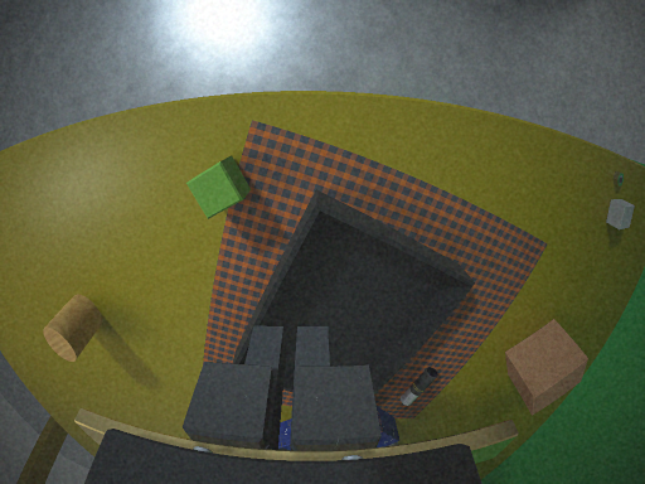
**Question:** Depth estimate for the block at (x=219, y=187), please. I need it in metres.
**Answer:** Looks like 0.144 metres.

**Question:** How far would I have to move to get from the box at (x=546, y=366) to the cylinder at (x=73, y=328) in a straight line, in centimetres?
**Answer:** It's about 44.8 centimetres.

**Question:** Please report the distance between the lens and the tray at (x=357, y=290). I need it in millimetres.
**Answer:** 202 millimetres from the camera.

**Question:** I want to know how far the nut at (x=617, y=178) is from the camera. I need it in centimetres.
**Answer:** About 16.4 centimetres from the camera.

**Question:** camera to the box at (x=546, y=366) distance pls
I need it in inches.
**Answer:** Its depth is about 8.2 inches.

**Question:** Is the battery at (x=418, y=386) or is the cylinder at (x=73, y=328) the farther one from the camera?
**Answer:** My answer is the battery.

